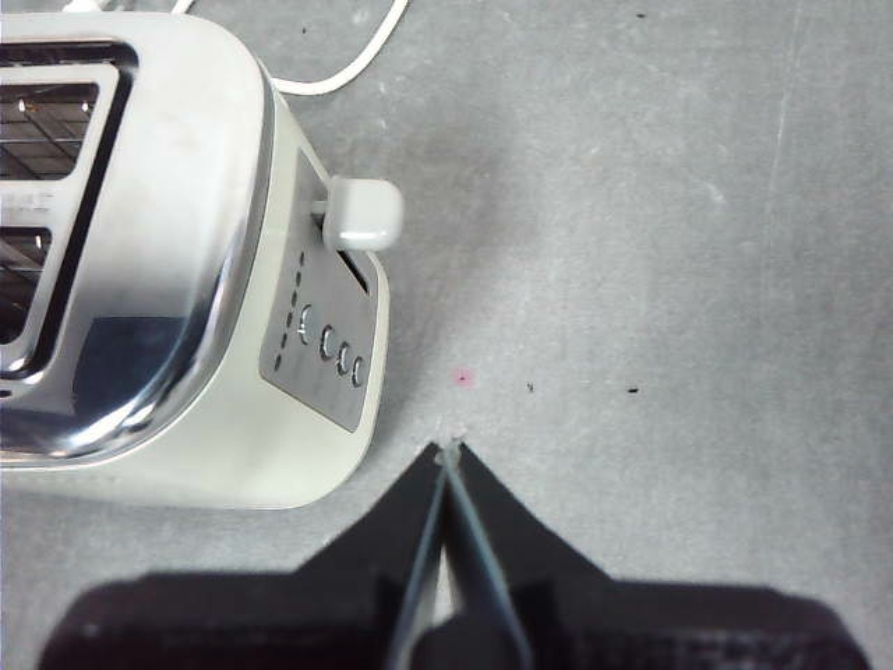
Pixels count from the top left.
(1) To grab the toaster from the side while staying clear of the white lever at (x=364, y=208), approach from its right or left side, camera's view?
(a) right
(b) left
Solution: (b) left
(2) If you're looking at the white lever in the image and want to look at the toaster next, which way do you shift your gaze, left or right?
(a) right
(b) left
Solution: (b) left
